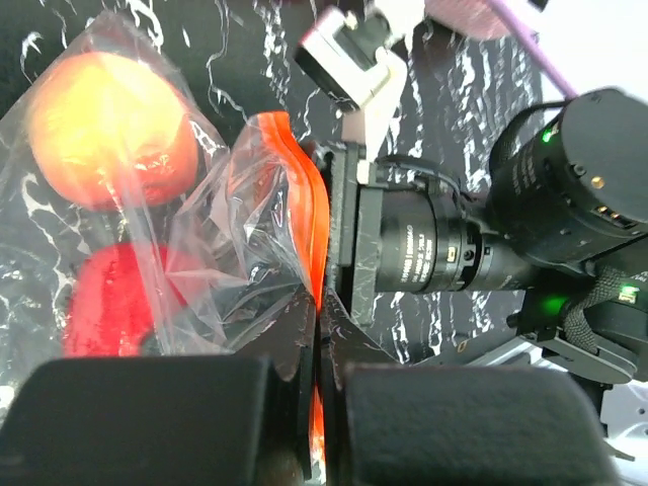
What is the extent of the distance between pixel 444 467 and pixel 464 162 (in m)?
0.516

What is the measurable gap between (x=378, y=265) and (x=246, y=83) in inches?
7.57

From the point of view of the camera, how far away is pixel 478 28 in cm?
47.1

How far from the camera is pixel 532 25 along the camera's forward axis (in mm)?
415

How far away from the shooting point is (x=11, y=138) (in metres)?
0.204

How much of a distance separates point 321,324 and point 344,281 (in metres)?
0.070

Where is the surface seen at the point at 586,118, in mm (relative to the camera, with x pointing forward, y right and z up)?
(143, 95, 47)

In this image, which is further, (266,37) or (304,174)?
(266,37)

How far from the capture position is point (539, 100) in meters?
0.673

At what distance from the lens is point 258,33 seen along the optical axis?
12.03 inches

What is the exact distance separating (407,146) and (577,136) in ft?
0.959

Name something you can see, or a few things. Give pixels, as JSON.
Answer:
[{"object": "red round fruit", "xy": [116, 304]}]

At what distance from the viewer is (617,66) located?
640 millimetres

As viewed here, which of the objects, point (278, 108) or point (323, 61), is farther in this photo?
point (278, 108)

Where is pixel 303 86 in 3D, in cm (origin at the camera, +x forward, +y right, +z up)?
(33.4, -1.9, 13.6)

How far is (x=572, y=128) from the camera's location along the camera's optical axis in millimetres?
141

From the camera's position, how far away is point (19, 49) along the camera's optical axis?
0.681 feet

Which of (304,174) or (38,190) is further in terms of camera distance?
(38,190)
